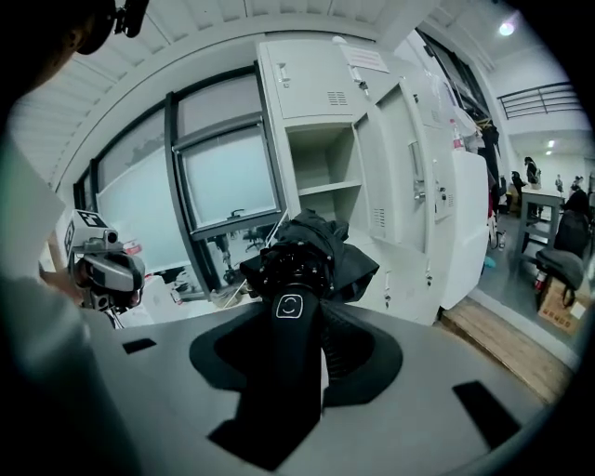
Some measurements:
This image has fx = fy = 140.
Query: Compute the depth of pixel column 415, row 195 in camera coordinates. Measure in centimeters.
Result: roughly 27.6 cm
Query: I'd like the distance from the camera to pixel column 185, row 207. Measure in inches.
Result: roughly 41.4 in
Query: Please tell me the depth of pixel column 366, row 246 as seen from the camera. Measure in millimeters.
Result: roughly 507 mm
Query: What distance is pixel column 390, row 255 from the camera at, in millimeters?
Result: roughly 528 mm
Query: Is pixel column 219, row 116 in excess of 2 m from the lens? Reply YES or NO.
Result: NO
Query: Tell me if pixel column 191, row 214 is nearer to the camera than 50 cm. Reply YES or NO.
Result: NO
